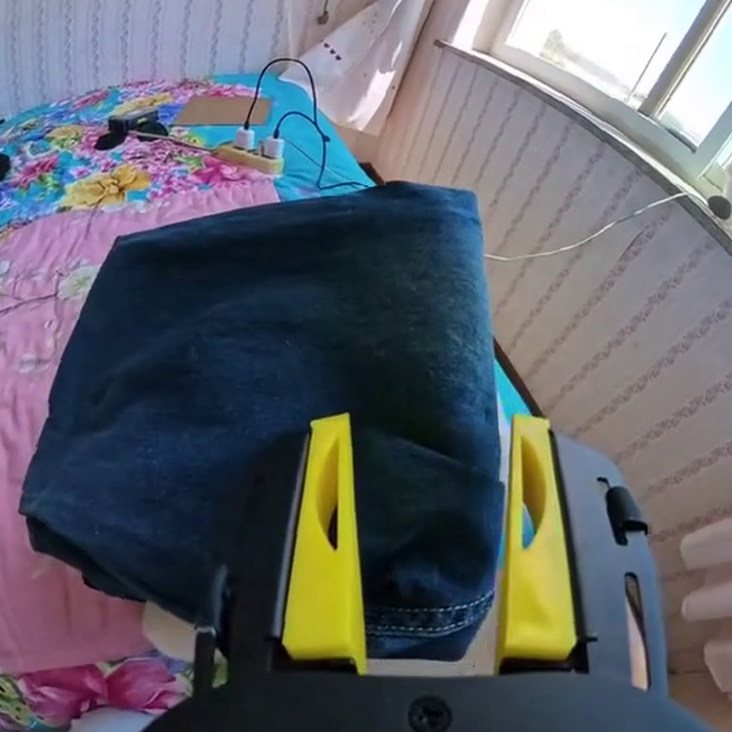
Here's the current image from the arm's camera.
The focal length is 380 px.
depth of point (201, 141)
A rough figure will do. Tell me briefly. 92 cm or so.
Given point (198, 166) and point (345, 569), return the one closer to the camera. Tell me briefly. That would be point (345, 569).
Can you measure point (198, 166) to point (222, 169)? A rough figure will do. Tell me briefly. roughly 7 cm
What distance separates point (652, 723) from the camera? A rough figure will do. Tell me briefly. The camera is 3 cm from point (652, 723).
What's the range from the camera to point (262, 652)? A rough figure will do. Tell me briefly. Point (262, 652) sits about 5 cm away.
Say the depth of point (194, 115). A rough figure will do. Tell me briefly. Approximately 101 cm.
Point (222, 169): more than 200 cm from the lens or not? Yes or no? No.
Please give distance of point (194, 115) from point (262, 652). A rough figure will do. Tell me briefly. Roughly 138 cm in a straight line.
